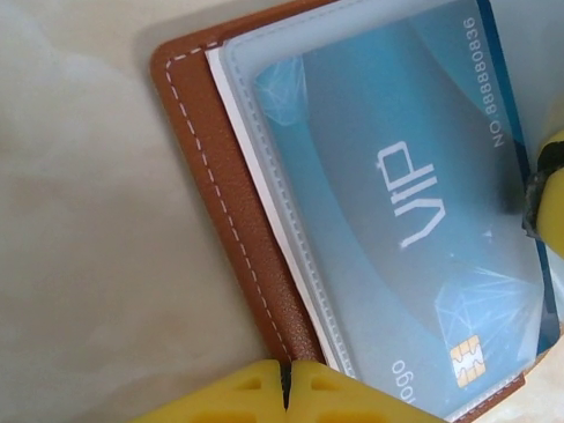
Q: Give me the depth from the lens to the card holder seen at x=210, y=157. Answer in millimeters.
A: Approximately 79 millimeters
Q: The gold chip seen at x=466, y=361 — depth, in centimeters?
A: Approximately 10 centimeters
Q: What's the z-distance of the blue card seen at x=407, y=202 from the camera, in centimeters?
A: Approximately 9 centimeters
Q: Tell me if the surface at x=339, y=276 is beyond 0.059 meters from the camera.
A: Yes
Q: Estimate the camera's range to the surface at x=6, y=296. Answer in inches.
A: Approximately 3 inches
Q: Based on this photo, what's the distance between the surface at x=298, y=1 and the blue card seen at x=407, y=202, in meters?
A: Approximately 0.04 meters
